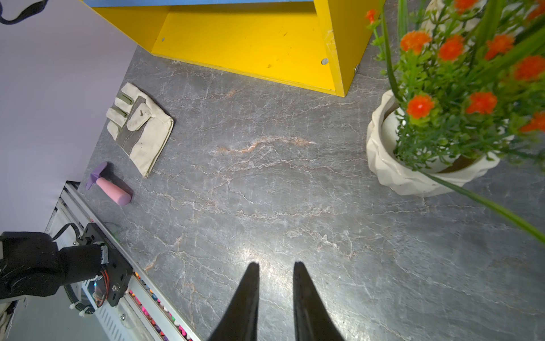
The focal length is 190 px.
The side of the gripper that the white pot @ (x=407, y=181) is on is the right.
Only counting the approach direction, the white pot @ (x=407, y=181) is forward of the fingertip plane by 7.0 cm.
